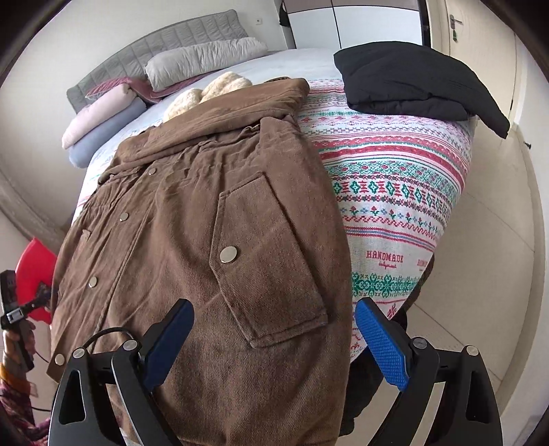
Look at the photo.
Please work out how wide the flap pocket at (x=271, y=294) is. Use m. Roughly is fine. roughly 0.07 m
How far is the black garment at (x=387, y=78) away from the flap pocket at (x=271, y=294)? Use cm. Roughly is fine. roughly 40 cm
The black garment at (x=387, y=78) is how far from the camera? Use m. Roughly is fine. roughly 0.25 m
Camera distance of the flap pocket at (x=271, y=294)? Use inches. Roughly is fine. roughly 5 in
